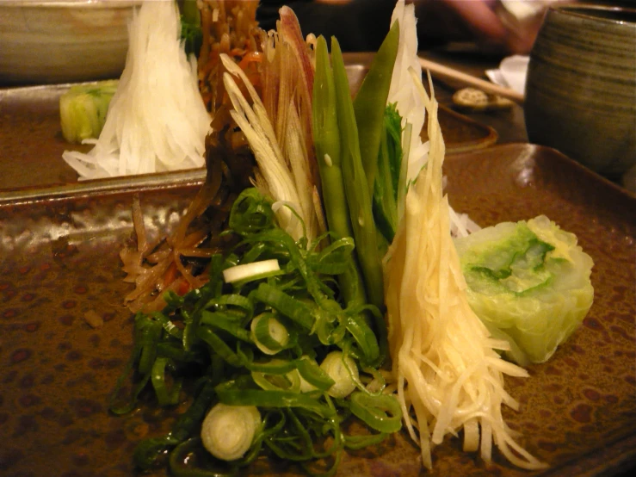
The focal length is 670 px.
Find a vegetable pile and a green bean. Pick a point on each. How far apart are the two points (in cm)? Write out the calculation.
Vegetable pile: pixel (264, 354), depth ≈ 16.8 cm
Green bean: pixel (357, 184), depth ≈ 17.4 cm
Difference in the image plane ≈ 4.9 cm
Depth difference = 17.4 - 16.8 = 0.6 cm
Straight-line distance = √(difference in the image plane² + depth difference²) = √(4.9² + 0.6²) = 4.9 cm
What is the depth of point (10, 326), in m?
0.193
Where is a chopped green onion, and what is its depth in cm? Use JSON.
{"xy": [230, 430], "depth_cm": 15.5}
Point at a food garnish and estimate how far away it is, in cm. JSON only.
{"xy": [527, 284], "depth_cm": 19.7}
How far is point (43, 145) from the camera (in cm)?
30.5
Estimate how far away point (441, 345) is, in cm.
17.5
